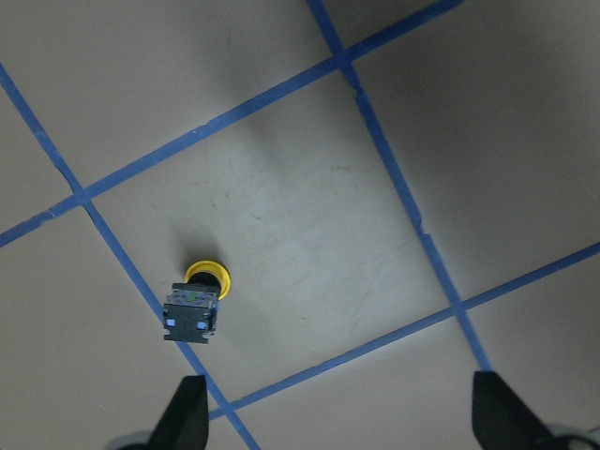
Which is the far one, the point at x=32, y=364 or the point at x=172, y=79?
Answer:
The point at x=32, y=364
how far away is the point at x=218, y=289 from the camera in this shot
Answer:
0.344 m
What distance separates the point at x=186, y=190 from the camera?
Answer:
0.361 m
